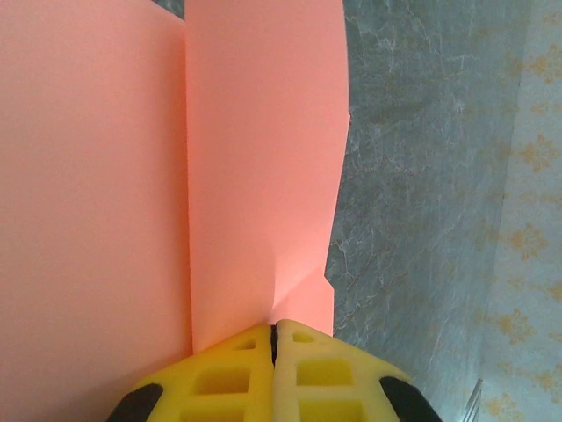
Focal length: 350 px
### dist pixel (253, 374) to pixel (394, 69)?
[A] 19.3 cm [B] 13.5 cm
[B]

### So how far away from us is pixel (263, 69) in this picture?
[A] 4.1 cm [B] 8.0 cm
[B]

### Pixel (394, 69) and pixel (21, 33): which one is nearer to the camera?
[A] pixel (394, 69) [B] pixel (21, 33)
[B]

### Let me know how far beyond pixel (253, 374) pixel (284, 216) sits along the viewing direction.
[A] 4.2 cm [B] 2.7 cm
[B]

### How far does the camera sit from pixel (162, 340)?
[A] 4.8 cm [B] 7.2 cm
[B]

